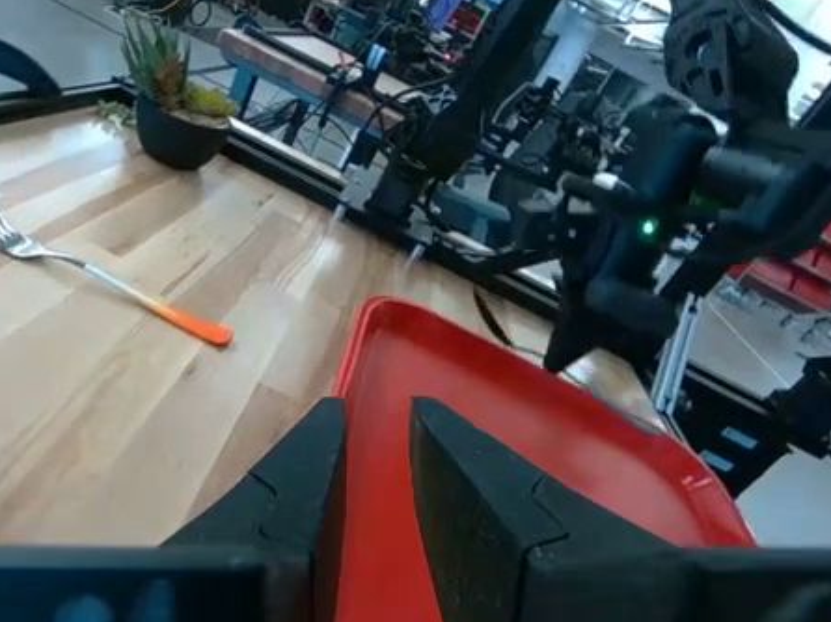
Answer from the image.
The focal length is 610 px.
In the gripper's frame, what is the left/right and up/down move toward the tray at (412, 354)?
right by 6.1 centimeters; down by 15.0 centimeters
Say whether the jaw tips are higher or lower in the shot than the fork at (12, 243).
lower
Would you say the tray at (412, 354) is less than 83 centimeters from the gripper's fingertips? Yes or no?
yes
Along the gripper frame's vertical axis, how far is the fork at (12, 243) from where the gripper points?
down by 3.3 centimeters
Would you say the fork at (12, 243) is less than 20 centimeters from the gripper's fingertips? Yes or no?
no
